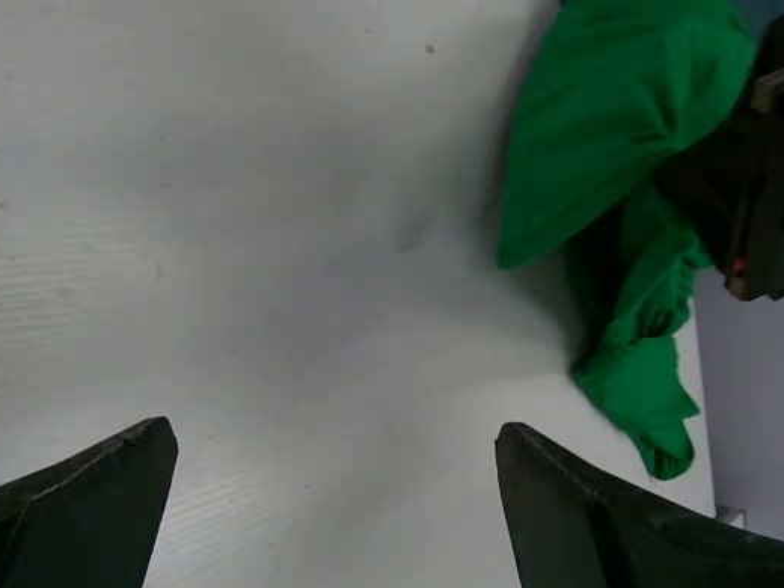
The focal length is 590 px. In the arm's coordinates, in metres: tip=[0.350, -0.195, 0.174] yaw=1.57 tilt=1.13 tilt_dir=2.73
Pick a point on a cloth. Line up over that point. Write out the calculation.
Cloth: at (633, 79)
Spot straight below the gripper: (123, 427)
Gap right in the picture ≈ 0.225 m
Gap up in the picture ≈ 0.192 m
Picture right, in the arm's axes = (cos(yaw), sin(yaw)) = (cos(1.57), sin(1.57)) = (0.001, 1.000)
Picture up, in the arm's axes = (-sin(yaw), cos(yaw)) = (-1.000, 0.001)
Move = gap right × picture right + gap up × picture up = 0.225 × (0.001, 1.000) + 0.192 × (-1.000, 0.001) = (-0.192, 0.225) m
Goal = tip + move = (0.350, -0.195) + (-0.192, 0.225) = (0.158, 0.030) m
Distance to move = √((-0.192)² + 0.225²) = 0.296 m
Lined up before the move (within 0.02 m)? 0.296 ≥ 0.02, so no
